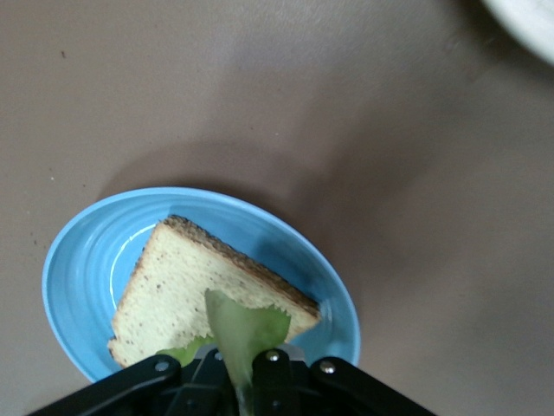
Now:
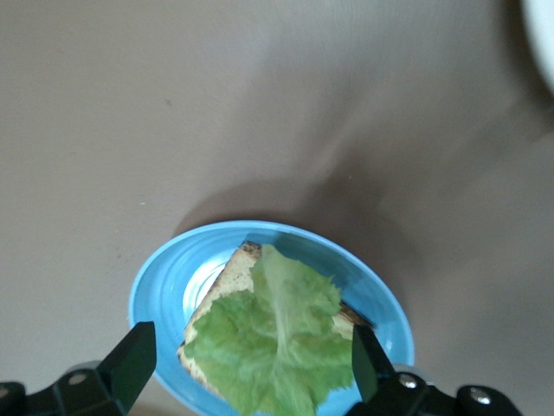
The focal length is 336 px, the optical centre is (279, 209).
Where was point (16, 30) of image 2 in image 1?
out of view
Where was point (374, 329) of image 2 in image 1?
[317, 306]
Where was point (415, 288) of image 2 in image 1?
[358, 257]
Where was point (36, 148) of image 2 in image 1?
out of view
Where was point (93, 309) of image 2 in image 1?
[14, 304]
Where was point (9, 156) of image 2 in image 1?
out of view
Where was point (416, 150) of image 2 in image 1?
[346, 98]
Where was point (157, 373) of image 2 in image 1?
[87, 370]
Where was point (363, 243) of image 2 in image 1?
[299, 210]
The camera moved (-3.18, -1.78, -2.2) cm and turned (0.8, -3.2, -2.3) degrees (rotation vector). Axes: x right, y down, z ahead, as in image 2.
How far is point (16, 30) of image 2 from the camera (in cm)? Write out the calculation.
Same point in image 1: out of view, so can't triangulate
Depth by eye ≈ 20.3 cm
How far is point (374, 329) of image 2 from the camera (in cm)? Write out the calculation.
Same point in image 1: (317, 306)
Lens distortion: small
Corrected for the turn = (317, 306) rotated by (-0.8, 3.2, 2.3) degrees = (332, 314)
Parallax in x = 332 - 374 = -42 px
Pixels from centre = 332 - 279 = 53 px
Depth = (focal length · move right - pixels from centre · move ahead) / parallax = (336 · (-3.18) - 53 · (-2.2)) / (-42) = (-1068.48 - (-116.6)) / (-42) = -951.88 / (-42) = 22.7 cm
